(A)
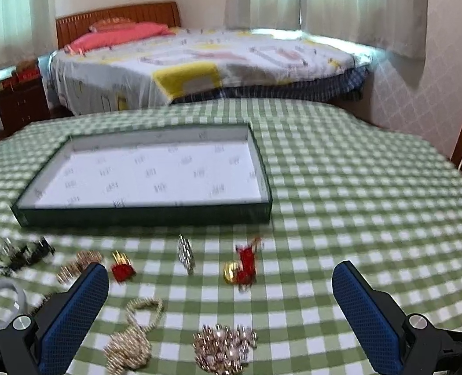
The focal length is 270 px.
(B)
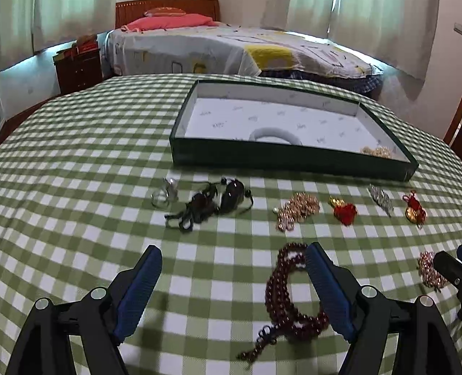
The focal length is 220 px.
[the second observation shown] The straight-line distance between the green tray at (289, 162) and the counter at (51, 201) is 10.3 inches.
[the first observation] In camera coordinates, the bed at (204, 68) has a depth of 29.5 inches.
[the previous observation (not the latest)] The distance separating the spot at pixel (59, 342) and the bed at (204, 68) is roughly 31.3 inches.
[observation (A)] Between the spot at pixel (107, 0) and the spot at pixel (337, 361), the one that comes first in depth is the spot at pixel (337, 361).
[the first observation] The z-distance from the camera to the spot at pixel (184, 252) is 10.3 inches.
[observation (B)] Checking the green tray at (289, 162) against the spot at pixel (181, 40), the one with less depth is the green tray at (289, 162).
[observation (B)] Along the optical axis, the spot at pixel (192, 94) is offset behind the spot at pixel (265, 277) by 6.9 inches.
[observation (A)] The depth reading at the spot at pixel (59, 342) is 2.4 inches.
